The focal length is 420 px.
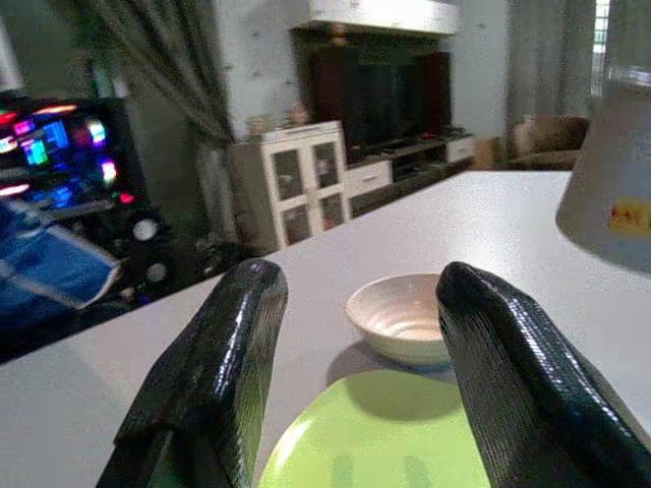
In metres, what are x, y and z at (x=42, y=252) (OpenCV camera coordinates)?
(-0.486, 0.012, 0.695)

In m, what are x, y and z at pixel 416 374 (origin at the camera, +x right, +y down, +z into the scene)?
(0.081, 0.122, 0.392)

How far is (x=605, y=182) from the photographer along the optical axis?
0.203 m

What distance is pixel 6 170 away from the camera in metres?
1.008

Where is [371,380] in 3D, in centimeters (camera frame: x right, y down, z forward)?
(3.8, 12.5, 38.4)

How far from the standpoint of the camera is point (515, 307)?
0.238ft

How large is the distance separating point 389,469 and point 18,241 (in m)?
0.692

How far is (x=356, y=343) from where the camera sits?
0.462 metres

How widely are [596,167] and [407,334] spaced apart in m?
0.283

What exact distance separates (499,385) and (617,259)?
0.176 m

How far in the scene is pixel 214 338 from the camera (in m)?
0.068

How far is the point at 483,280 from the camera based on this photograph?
84 millimetres

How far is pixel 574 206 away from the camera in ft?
0.723

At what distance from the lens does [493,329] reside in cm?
7.2

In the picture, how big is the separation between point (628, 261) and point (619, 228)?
1.7 centimetres

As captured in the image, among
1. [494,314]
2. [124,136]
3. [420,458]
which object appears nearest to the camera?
[494,314]

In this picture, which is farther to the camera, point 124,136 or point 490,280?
point 124,136

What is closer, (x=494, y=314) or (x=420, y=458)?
(x=494, y=314)

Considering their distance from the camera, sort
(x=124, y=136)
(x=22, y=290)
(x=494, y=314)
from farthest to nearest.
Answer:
(x=124, y=136) → (x=22, y=290) → (x=494, y=314)

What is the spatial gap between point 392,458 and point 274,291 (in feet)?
0.871

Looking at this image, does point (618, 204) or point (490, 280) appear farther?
point (618, 204)

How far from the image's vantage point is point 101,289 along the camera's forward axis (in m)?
0.747

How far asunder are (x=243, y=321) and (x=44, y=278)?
0.761 meters
